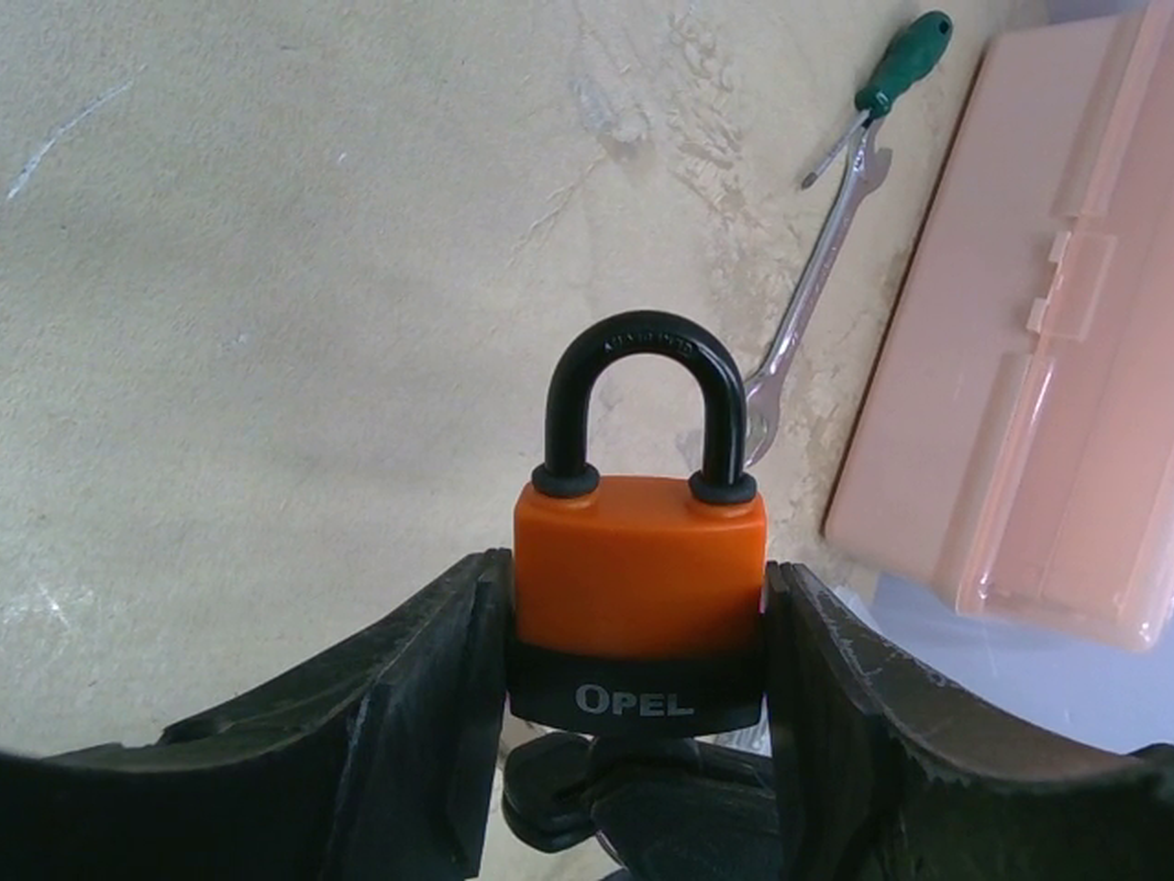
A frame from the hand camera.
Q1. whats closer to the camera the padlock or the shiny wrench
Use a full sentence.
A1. Looking at the padlock and the shiny wrench, the camera sits closer to the padlock.

